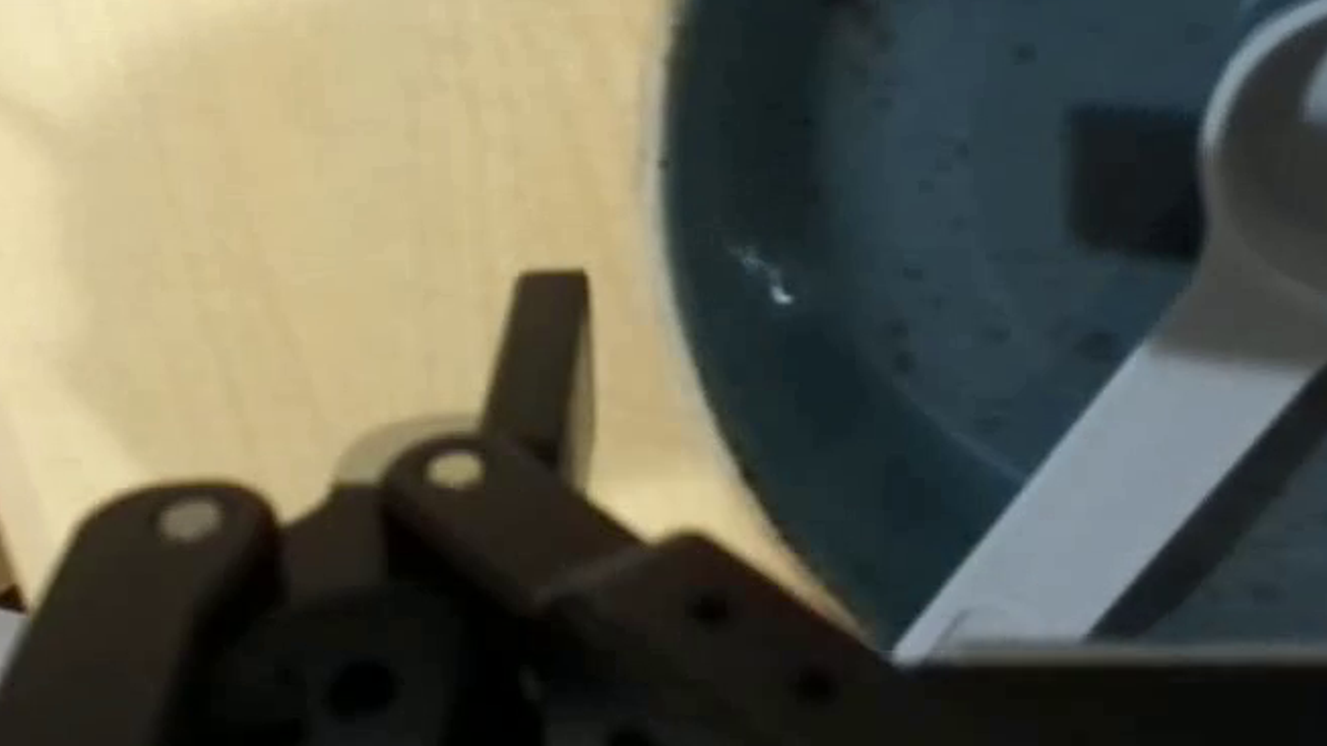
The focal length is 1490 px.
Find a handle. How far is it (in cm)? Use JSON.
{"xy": [1206, 385], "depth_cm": 19.3}
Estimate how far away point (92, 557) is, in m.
0.103
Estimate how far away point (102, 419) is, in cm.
32.6
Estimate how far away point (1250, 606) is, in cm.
23.0
